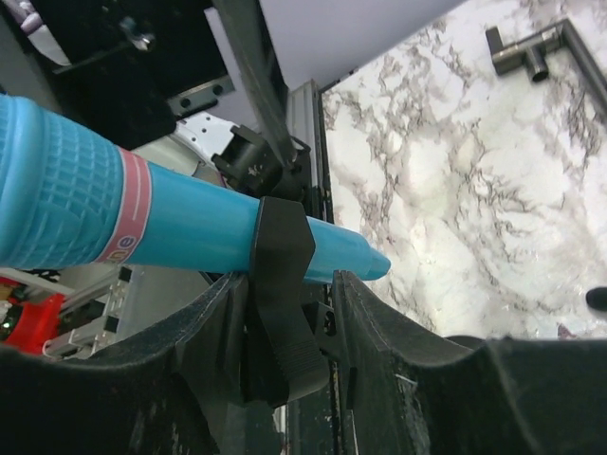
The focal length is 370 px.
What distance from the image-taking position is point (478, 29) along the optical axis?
52.7cm

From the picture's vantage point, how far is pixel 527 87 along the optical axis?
434mm

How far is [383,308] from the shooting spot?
0.325 ft

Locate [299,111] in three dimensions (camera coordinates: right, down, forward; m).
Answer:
(-0.014, -0.230, 0.718)

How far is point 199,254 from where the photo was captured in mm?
126

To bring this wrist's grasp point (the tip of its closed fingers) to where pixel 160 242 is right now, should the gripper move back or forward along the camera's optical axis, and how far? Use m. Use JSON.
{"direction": "back", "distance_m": 0.034}

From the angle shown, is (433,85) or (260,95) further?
(433,85)

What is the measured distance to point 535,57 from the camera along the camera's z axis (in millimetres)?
427

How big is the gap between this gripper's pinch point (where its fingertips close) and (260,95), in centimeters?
7.5

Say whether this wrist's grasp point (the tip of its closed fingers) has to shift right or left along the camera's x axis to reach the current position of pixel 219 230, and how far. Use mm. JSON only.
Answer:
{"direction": "left", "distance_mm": 24}

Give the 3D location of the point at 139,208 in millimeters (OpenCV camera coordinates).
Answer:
(-48, -6, 107)

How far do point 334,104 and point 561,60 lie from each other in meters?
0.34

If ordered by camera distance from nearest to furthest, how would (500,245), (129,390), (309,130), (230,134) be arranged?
(129,390) < (500,245) < (230,134) < (309,130)

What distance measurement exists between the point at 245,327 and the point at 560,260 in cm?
31.8

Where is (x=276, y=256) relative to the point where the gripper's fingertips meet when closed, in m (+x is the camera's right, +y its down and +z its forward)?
(-0.005, -0.010, -0.009)

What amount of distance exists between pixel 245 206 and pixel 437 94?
1.530ft

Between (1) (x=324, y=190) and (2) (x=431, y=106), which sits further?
(1) (x=324, y=190)

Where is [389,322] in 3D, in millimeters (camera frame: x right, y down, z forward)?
(20, 22, 89)

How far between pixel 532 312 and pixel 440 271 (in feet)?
0.31

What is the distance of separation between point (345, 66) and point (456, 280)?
1.669 feet

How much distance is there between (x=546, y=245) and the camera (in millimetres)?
344

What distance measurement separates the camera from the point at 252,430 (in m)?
0.45

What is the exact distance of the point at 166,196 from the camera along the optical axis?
0.12m

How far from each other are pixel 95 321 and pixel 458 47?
85.1 centimetres

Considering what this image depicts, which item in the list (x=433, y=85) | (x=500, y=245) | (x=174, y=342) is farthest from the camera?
(x=433, y=85)

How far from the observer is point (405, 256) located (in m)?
0.43

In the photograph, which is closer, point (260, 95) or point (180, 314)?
point (180, 314)
